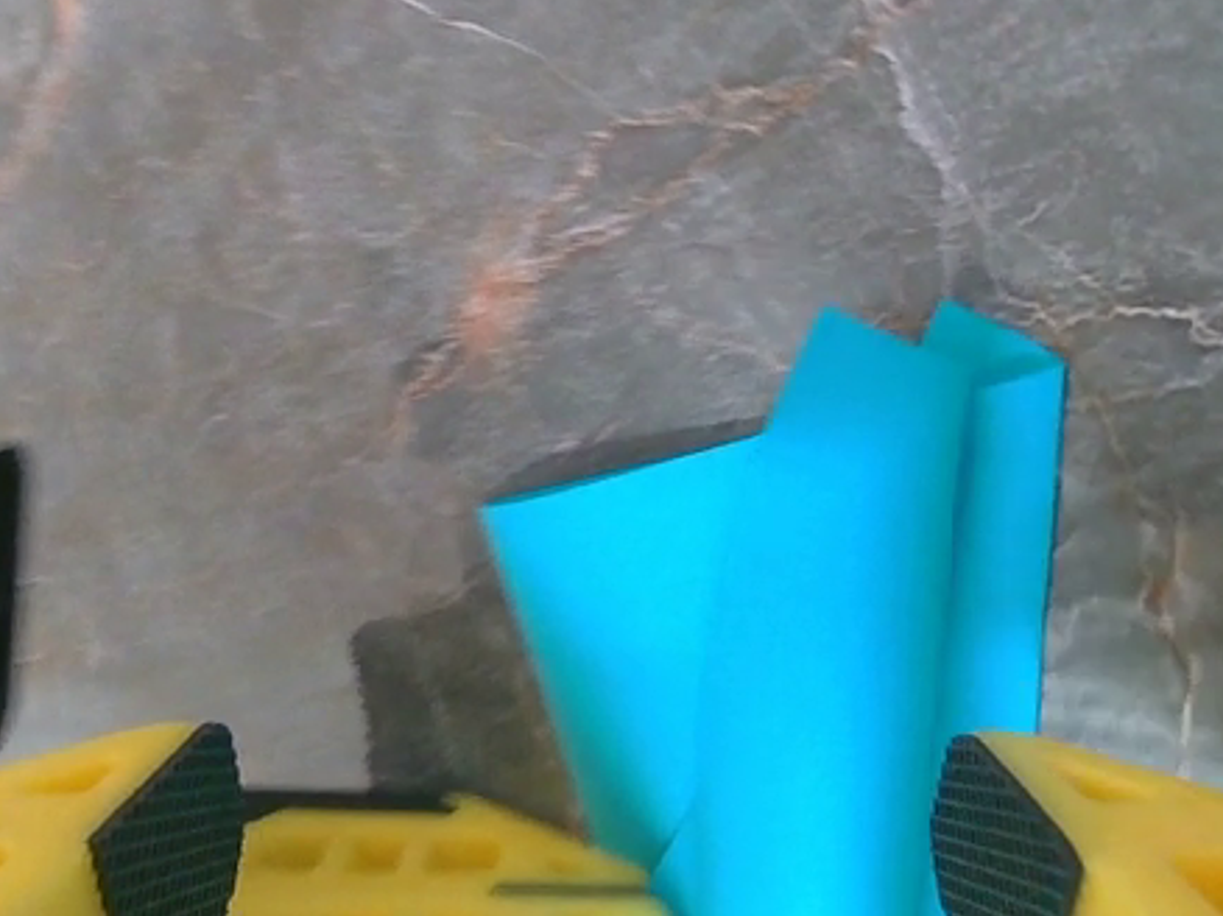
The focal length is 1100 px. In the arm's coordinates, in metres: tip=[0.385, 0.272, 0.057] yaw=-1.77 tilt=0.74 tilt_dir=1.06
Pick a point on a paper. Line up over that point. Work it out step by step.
Paper: pixel (853, 626)
Where the gripper would land: (771, 646)
Gap right in the image ≈ 0.009 m
Gap up in the image ≈ 0.005 m
Image right, in the arm's axes = (cos(yaw), sin(yaw)) = (cos(-1.77), sin(-1.77)) = (-0.198, -0.980)
Image up, in the arm's axes = (-sin(yaw), cos(yaw)) = (0.980, -0.198)
Move = gap right × image right + gap up × image up = 0.009 × (-0.198, -0.980) + 0.005 × (0.980, -0.198) = (0.003, -0.010) m
Target = tip + move = (0.385, 0.272) + (0.003, -0.010) = (0.388, 0.262) m
Length of the move = √(0.003² + (-0.010)²) = 0.010 m
Lined up already (within 0.02 m)? 0.010 < 0.02, so yes
